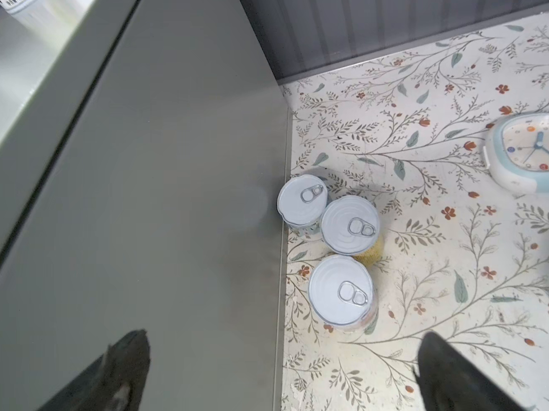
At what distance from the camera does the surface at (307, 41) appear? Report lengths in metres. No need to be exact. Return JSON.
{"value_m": 0.57}
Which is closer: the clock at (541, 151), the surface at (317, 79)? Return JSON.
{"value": "clock at (541, 151)"}
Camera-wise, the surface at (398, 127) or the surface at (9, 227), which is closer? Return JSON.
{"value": "surface at (9, 227)"}
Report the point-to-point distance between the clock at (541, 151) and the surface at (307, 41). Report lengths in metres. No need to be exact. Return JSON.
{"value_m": 0.44}
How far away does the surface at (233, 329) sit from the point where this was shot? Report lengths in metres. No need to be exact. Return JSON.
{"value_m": 0.29}
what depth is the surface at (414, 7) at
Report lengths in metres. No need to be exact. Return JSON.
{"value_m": 0.49}
